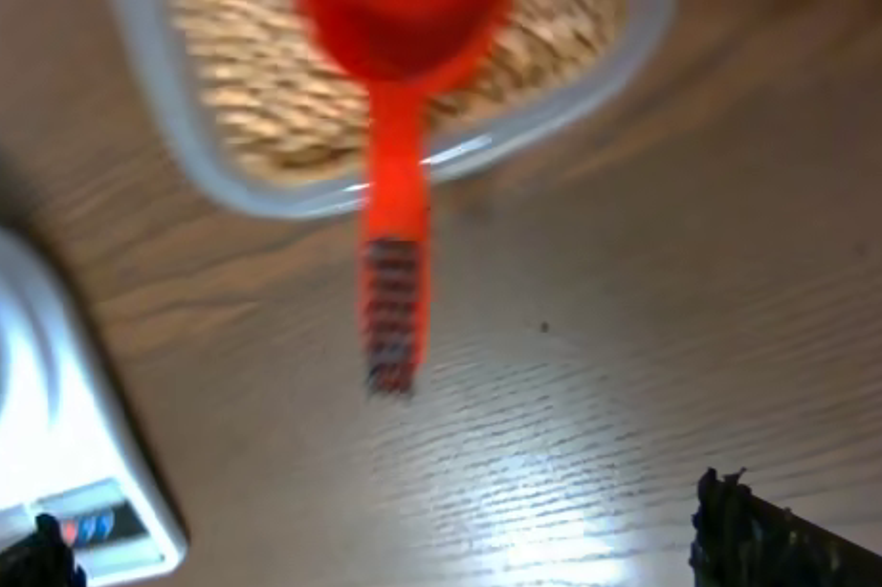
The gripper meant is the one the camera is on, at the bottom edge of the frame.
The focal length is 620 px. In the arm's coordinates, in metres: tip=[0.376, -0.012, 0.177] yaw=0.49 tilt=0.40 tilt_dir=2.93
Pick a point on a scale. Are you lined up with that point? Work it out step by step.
Scale: pixel (56, 463)
Where the gripper would land: (499, 348)
Error right in the image ≈ -0.229 m
Error up in the image ≈ -0.075 m
Image right, in the arm's axes = (cos(yaw), sin(yaw)) = (cos(0.49), sin(0.49)) = (0.882, 0.471)
Image up, in the arm's axes = (-sin(yaw), cos(yaw)) = (-0.471, 0.882)
Move = error right · image right + error up · image up = -0.229 · (0.882, 0.471) + (-0.075) · (-0.471, 0.882) = (-0.167, -0.174) m
Target = tip + move = (0.376, -0.012) + (-0.167, -0.174) = (0.209, -0.186) m
Distance to move = √((-0.167)² + (-0.174)²) = 0.241 m
Lined up (within 0.02 m)? 0.241 ≥ 0.02, so no
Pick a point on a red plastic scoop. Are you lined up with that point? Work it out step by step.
Red plastic scoop: pixel (410, 43)
Where the gripper would land: (499, 348)
Error right in the image ≈ -0.023 m
Error up in the image ≈ 0.106 m
Image right, in the arm's axes = (cos(yaw), sin(yaw)) = (cos(0.49), sin(0.49)) = (0.882, 0.471)
Image up, in the arm's axes = (-sin(yaw), cos(yaw)) = (-0.471, 0.882)
Move = error right · image right + error up · image up = -0.023 · (0.882, 0.471) + 0.106 · (-0.471, 0.882) = (-0.070, 0.083) m
Target = tip + move = (0.376, -0.012) + (-0.070, 0.083) = (0.306, 0.071) m
Distance to move = √((-0.070)² + 0.083²) = 0.109 m
Lined up (within 0.02 m)? 0.109 ≥ 0.02, so no
